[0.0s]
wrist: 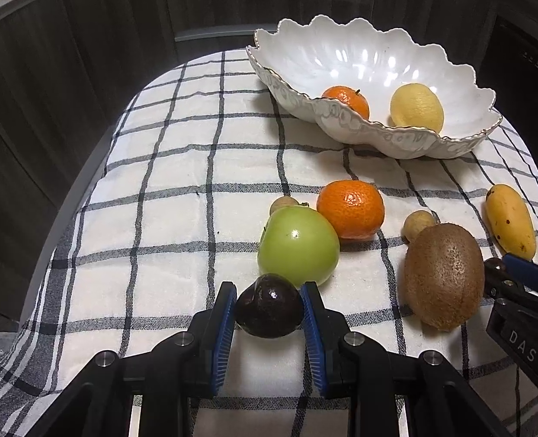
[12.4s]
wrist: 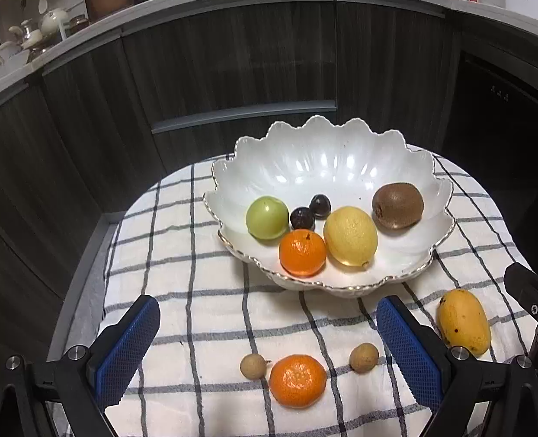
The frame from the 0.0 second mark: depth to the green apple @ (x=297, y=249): 13.2 cm.
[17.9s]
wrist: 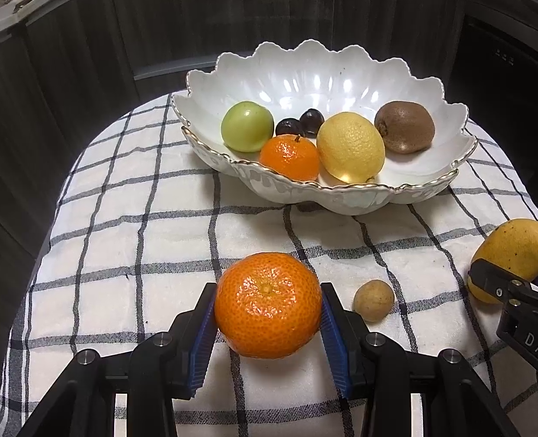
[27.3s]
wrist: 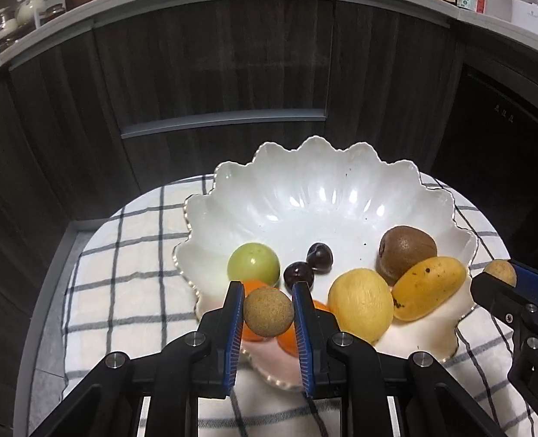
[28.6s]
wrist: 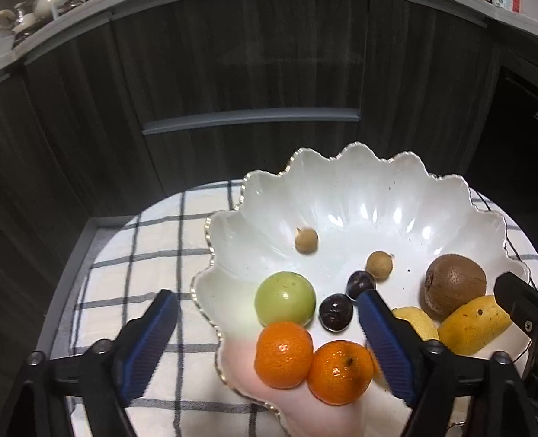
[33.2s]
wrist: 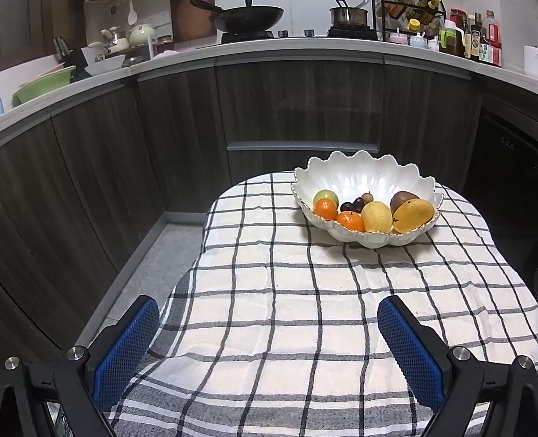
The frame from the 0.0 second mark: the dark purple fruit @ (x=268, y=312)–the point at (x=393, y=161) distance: 18.9 cm.
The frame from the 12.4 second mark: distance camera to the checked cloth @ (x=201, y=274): 29.1 cm.
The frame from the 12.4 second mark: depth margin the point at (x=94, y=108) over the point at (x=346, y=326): 44.8 cm.
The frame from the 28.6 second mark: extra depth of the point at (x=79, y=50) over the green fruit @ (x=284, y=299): 26.9 cm.
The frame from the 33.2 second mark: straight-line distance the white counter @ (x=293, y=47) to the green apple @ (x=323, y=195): 59.0 cm.
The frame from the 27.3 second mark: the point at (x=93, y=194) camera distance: 79.8 cm.
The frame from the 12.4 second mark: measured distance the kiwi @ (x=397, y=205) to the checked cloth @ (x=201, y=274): 23.2 cm.
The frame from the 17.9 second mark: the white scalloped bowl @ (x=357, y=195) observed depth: 14.3 cm.
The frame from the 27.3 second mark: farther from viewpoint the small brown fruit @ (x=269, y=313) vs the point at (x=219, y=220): The point at (x=219, y=220).
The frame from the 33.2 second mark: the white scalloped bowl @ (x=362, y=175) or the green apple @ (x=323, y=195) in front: The green apple.
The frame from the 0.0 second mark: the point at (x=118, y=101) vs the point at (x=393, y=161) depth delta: 61.8 cm.
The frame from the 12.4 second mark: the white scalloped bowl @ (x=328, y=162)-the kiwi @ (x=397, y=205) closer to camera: The kiwi.
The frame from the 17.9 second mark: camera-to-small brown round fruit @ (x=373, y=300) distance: 14.2 cm.
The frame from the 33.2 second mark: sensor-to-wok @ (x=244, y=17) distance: 84.8 cm.
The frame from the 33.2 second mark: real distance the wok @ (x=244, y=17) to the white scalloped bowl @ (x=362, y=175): 82.7 cm.
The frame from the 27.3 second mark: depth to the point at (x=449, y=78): 58.6 cm.
